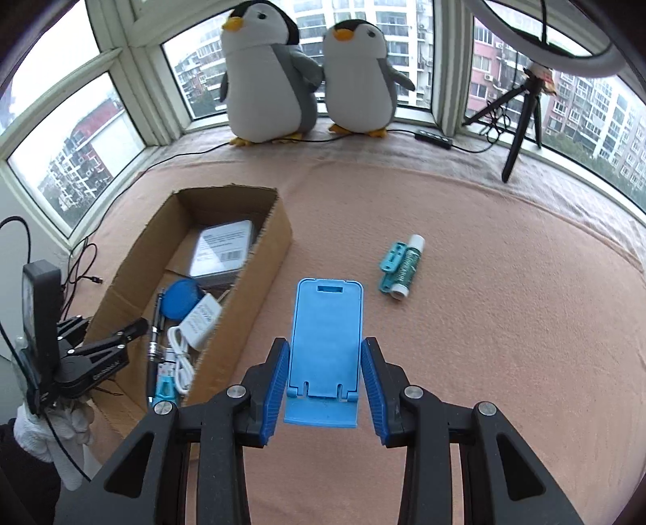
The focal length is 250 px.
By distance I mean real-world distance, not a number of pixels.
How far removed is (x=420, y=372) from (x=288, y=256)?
0.173 m

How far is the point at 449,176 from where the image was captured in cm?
30.6

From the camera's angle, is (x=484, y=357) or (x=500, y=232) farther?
(x=500, y=232)

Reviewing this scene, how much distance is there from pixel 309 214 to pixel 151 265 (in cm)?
20.9

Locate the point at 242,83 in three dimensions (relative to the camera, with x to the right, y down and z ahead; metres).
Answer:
(-0.139, -0.336, 0.310)

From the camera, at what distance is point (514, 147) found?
25.5cm

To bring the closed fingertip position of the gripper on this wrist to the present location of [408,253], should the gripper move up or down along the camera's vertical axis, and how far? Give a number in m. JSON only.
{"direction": "up", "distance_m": 0.063}

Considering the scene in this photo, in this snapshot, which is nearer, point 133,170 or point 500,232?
point 500,232

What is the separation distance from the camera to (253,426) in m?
0.066

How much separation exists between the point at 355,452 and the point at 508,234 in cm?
29.1

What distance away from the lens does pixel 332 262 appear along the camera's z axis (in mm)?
253

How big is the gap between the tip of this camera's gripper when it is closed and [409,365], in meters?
0.100

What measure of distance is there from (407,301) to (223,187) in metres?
0.224

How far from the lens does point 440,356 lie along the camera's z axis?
19.0cm

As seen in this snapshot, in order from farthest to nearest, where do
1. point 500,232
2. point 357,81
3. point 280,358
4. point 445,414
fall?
point 357,81 > point 500,232 > point 280,358 > point 445,414

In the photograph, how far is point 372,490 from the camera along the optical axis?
141 mm

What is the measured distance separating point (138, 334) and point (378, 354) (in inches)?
10.01

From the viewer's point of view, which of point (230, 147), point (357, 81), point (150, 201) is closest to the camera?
point (357, 81)

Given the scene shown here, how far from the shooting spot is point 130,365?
0.701 feet

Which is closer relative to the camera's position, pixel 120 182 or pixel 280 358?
pixel 280 358

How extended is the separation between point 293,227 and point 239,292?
128 millimetres

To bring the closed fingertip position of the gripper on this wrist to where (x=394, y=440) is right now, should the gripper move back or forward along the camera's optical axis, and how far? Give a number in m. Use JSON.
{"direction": "back", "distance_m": 0.066}

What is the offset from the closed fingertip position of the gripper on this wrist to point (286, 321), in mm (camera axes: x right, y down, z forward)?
(-36, 2, 97)

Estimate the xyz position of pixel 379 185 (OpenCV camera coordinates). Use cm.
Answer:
(7.3, -12.4, 30.6)

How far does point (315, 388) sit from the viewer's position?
11.1 centimetres

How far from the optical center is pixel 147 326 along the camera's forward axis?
0.767 ft

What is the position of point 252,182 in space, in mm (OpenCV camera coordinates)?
(-107, -147, 347)
